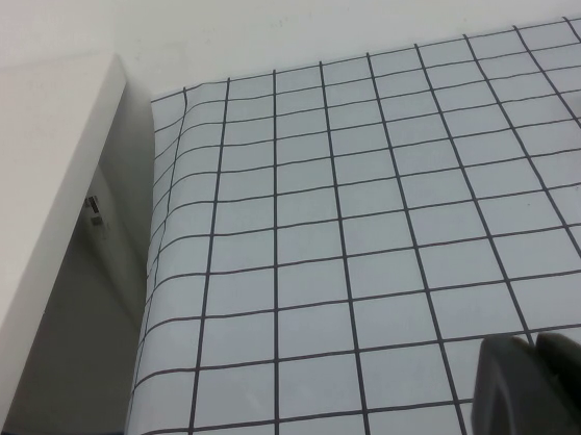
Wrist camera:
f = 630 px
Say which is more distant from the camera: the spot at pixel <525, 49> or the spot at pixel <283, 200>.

The spot at pixel <525, 49>

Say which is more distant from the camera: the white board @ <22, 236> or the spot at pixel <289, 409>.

The white board @ <22, 236>

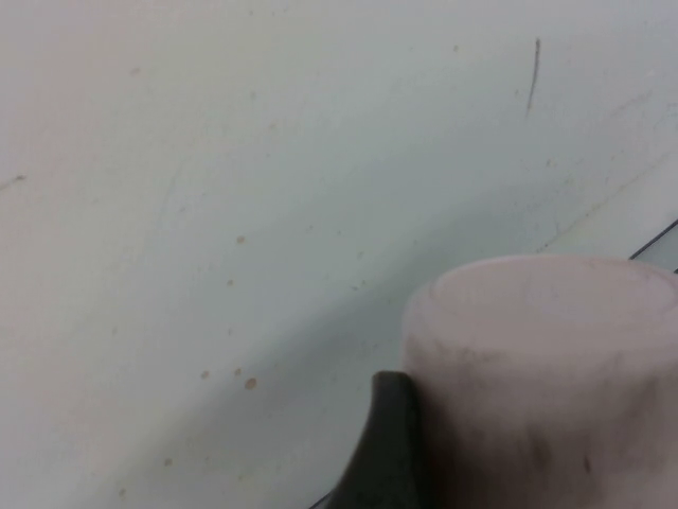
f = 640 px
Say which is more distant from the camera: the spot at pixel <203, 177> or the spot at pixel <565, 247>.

The spot at pixel <565, 247>

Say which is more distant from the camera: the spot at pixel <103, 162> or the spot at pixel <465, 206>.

The spot at pixel <465, 206>

